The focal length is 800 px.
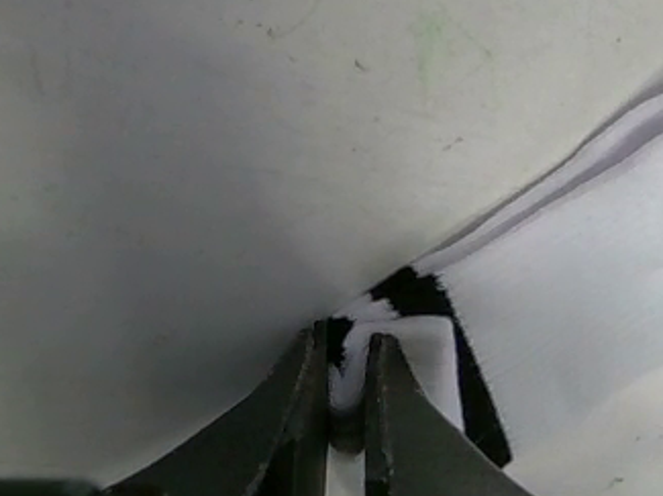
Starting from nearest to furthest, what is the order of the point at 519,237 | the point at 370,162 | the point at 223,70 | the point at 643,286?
the point at 223,70 < the point at 370,162 < the point at 519,237 < the point at 643,286

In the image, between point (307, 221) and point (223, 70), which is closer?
point (223, 70)

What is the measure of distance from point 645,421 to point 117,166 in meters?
0.184

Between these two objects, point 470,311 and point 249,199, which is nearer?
point 249,199

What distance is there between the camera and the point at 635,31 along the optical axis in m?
0.149

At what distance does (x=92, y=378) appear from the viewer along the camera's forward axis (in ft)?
0.440

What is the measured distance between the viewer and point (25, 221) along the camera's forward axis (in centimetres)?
11.5

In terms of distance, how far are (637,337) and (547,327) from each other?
0.031 metres

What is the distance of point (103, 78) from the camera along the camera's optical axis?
109 mm

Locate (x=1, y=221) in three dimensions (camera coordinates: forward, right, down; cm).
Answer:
(11.3, -4.5, -0.4)

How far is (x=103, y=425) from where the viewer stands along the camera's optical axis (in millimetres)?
140

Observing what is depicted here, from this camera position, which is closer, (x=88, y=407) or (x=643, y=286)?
(x=88, y=407)

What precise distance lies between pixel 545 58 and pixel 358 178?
41 mm

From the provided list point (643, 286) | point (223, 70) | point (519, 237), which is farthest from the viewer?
point (643, 286)

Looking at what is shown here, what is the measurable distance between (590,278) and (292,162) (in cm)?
7.7

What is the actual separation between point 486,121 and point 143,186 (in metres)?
0.062

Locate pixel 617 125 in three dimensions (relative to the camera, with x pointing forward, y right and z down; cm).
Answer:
(16.0, 5.9, -2.5)

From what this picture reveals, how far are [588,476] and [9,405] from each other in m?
0.174

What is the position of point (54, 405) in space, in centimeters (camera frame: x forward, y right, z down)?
(13.3, -4.5, 2.6)

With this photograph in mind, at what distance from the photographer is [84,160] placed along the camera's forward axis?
114 mm

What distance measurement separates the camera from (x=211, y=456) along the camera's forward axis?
0.088 m

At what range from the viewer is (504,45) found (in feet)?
0.448

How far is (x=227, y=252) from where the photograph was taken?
133mm
